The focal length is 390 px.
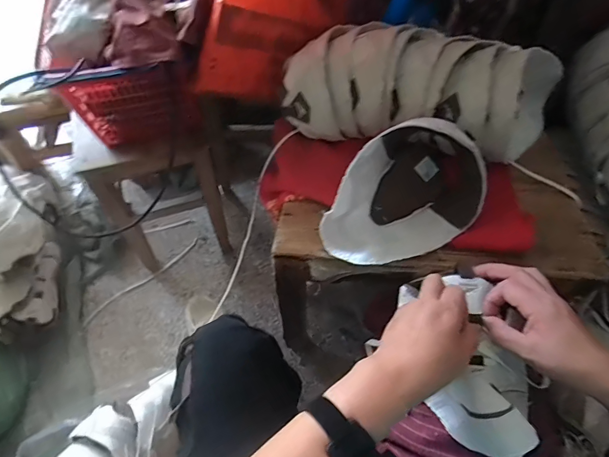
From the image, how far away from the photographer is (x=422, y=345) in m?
0.34

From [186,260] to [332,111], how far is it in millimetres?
642

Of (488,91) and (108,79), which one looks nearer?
(488,91)

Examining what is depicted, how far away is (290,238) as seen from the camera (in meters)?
0.52

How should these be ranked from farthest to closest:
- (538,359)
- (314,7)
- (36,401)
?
(36,401), (314,7), (538,359)

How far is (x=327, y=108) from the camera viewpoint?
1.743ft

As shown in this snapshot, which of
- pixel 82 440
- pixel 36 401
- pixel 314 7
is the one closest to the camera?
pixel 314 7

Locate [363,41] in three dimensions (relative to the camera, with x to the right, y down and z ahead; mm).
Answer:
(78, -249, 511)

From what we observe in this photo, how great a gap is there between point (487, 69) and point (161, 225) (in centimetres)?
88.3

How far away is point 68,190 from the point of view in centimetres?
112.3

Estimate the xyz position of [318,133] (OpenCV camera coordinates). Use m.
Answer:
(0.020, -0.138, 0.560)

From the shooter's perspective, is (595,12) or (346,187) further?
(595,12)

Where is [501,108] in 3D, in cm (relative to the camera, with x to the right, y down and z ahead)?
(25.2, -15.4, 49.3)

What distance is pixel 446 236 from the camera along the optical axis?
0.51 metres

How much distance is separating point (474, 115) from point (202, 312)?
0.76 metres

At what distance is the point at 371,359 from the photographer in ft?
1.21

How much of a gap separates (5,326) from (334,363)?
723 mm

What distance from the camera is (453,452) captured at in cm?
40.4

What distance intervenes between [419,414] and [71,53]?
683mm

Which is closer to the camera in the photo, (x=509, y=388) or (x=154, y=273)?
(x=509, y=388)

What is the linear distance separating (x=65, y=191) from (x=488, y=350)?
1163 millimetres

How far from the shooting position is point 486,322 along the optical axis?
42.1cm

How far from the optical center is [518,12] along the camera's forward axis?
0.55m
